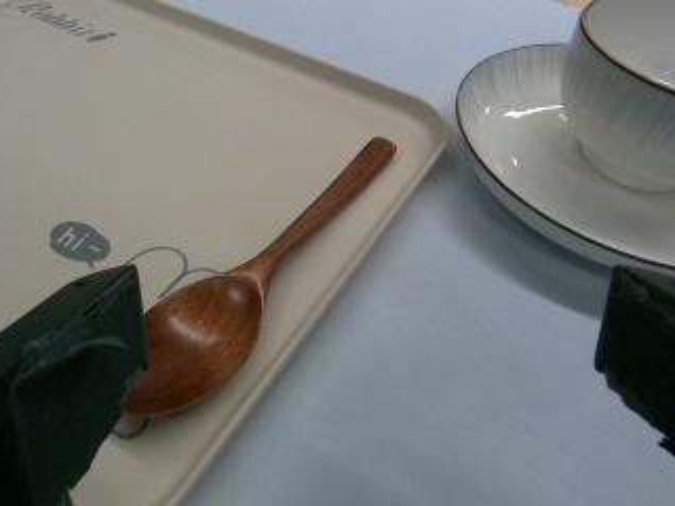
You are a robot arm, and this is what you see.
(1) How far away does the surface at (519, 150) sit from the point where this was shot?
[A] 11.9cm
[B] 25.8cm
Solution: B
(2) Let me know the depth of the surface at (623, 292).
[A] 2.6cm
[B] 4.7cm
[C] 1.5cm
[D] 8.3cm
Solution: D
(3) Depth reading at the surface at (382, 321)?
[A] 19.4cm
[B] 5.9cm
[C] 35.0cm
[D] 10.7cm
Solution: A
(4) Find the distance between the surface at (7, 429) and the camera.
[A] 5.4cm
[B] 3.6cm
Solution: A
(5) What distance is the surface at (110, 226) from the camera at?
[A] 21.4cm
[B] 65.8cm
[C] 45.3cm
[D] 31.1cm
Solution: A
(6) Which is further off, the surface at (465, 83) or the surface at (551, 363)?
[A] the surface at (551, 363)
[B] the surface at (465, 83)
Solution: B
